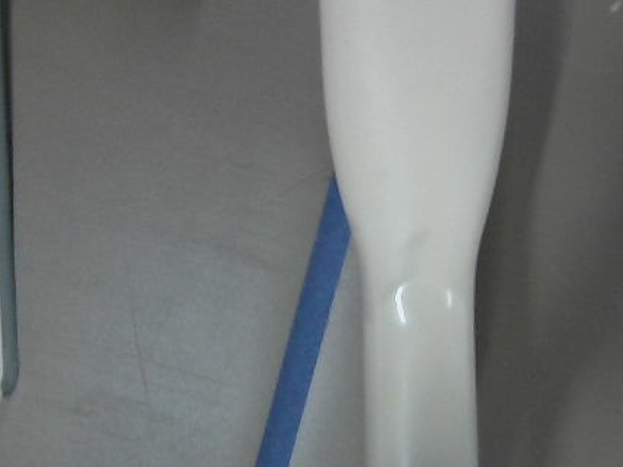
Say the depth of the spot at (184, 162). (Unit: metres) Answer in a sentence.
Along the camera's viewing axis, the spot at (184, 162) is 0.205 m out.
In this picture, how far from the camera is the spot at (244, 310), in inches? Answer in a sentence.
The range from the camera to the spot at (244, 310) is 8.0 in.
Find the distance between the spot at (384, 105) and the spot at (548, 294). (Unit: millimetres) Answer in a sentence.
In the real scene, the spot at (384, 105) and the spot at (548, 294) are separated by 88 mm, point to point.
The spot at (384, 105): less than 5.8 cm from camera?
No
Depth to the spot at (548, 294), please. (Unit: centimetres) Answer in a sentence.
The spot at (548, 294) sits 19.2 cm from the camera.
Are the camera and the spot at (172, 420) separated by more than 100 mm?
Yes
